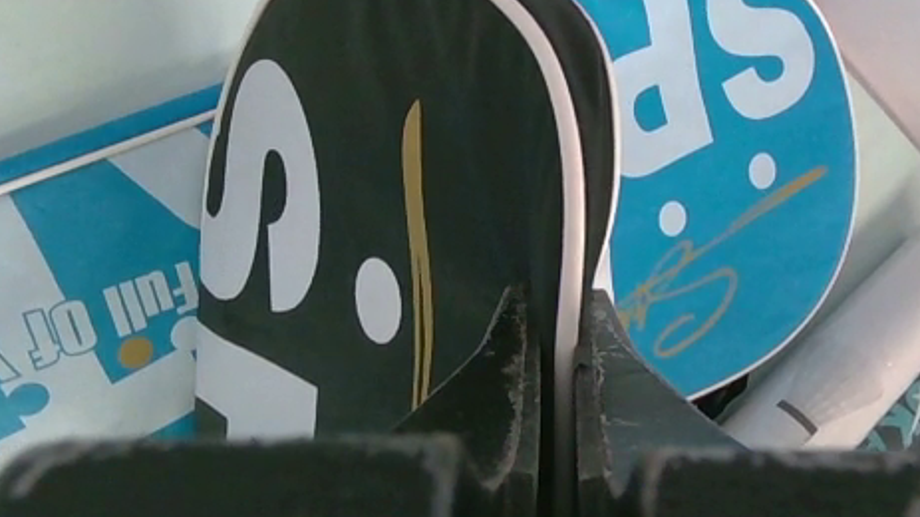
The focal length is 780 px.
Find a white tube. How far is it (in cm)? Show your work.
Pixel: (841, 376)
Endpoints: (834, 314), (907, 387)
Apparent span = sqrt((907 - 834)^2 + (387 - 314)^2) = 103 px
Actual span ≈ 6.2 cm
Depth = focal length * actual span / apparent span = 780 * 6.2 / 103 = 47.0 cm
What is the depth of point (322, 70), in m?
0.188
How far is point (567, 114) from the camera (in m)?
0.124
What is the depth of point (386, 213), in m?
0.179
